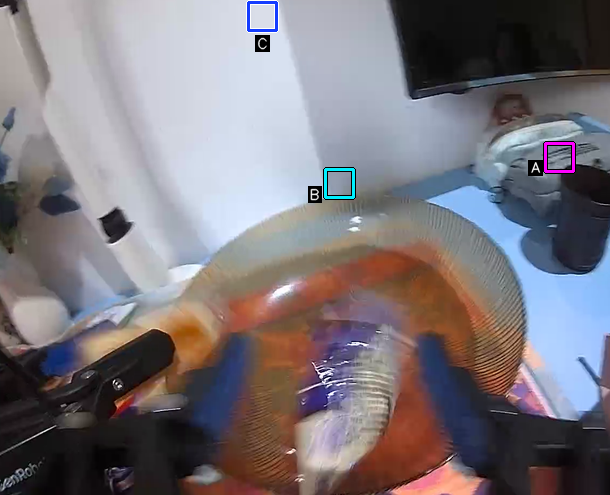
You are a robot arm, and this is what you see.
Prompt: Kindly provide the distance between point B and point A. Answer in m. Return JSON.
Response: {"value_m": 0.290}

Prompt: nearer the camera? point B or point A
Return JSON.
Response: {"value": "point A"}

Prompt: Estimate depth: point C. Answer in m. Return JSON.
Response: {"value_m": 0.302}

